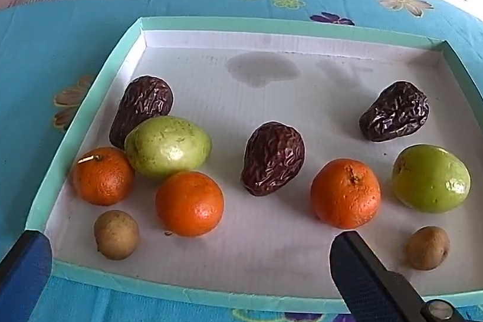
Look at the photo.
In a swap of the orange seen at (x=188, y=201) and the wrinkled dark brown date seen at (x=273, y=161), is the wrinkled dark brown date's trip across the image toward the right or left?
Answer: left
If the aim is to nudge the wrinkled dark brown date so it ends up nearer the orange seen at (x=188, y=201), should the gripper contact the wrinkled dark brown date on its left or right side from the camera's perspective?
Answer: right
